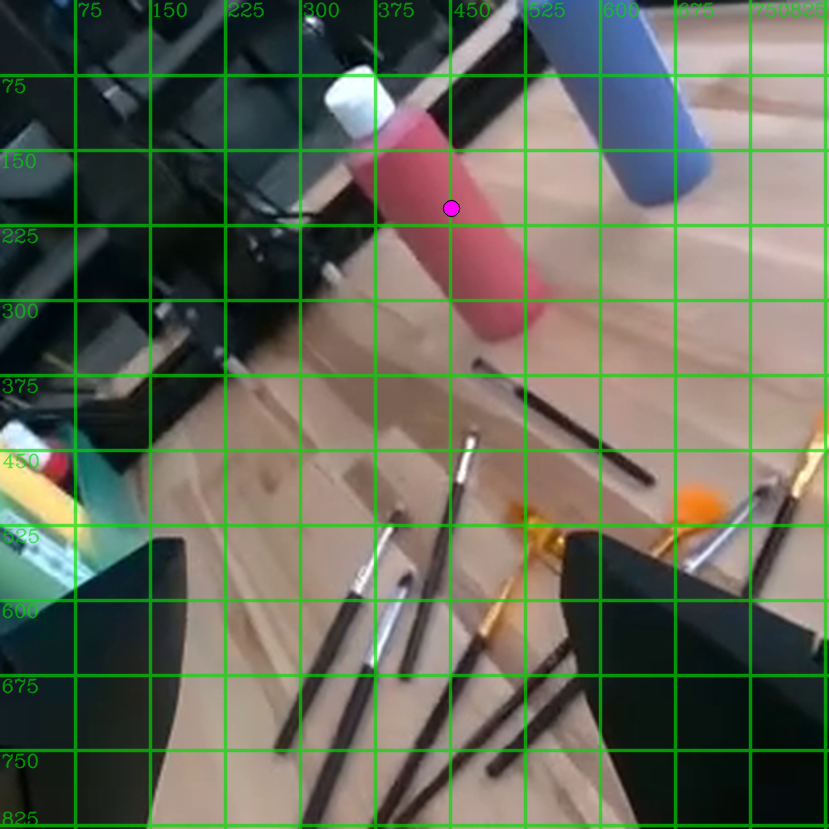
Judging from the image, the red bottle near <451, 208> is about 17 centimeters long.
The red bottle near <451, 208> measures 5 centimeters across.
